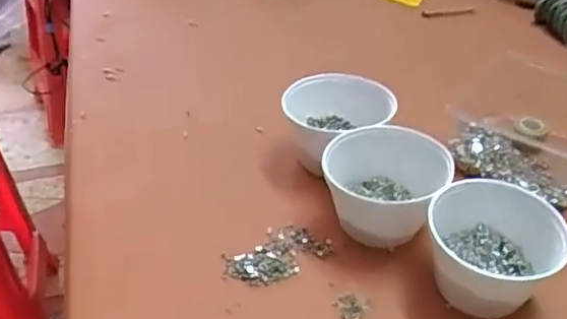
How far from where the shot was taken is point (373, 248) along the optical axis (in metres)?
0.677

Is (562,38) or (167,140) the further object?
(562,38)

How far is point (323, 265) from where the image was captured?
66.0cm

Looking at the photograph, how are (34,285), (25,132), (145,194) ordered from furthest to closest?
(25,132) > (34,285) > (145,194)

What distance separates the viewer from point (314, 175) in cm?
75.6

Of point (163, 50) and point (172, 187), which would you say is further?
point (163, 50)

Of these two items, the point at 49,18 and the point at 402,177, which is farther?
the point at 49,18

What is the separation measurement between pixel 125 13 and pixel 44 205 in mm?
997

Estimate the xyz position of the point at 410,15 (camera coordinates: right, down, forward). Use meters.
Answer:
(0.218, -0.248, 1.116)

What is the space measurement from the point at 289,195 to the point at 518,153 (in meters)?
0.289

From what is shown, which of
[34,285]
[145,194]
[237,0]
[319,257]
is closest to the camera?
[319,257]

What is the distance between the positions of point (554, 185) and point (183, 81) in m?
0.508

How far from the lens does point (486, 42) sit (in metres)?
1.113

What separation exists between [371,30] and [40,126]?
146.0cm

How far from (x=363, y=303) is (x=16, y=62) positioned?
2123mm

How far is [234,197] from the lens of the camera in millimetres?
768

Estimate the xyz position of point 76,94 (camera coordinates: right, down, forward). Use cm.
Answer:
(-27.6, -8.6, 87.3)

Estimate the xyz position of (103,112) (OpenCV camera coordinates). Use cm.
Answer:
(-23.8, -6.2, 86.1)

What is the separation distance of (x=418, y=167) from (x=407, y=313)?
171 millimetres

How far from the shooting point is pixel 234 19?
1.058m

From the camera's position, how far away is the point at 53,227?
1.802 m

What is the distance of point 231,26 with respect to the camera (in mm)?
1047

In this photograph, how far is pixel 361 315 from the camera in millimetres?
609
